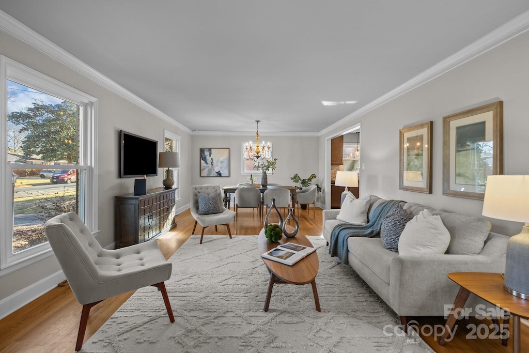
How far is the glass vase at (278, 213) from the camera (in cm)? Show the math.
Edge pixels: (274, 197), (265, 229)
Physical size ≈ 37.9 cm
Size in the image = sqrt((274 - 265)^2 + (229 - 197)^2) = 33 px
Focal length ≈ 250 px
Depth = focal length * physical size / size in the image = 250 * 37.9 / 33 = 287.1 cm
